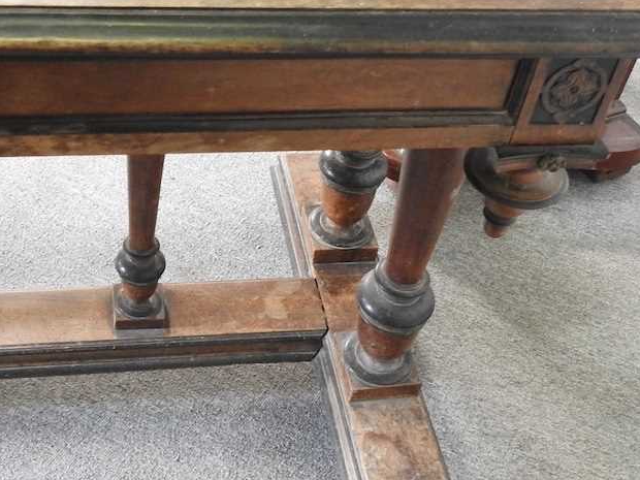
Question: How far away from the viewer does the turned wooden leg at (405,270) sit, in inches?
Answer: The camera is 78.8 in from the turned wooden leg at (405,270).

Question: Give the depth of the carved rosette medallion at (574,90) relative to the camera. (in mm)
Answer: It's about 1648 mm away.

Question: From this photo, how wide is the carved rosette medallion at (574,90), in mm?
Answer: I'd put it at 76 mm.

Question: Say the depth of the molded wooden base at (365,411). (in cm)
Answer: Its depth is about 218.7 cm.

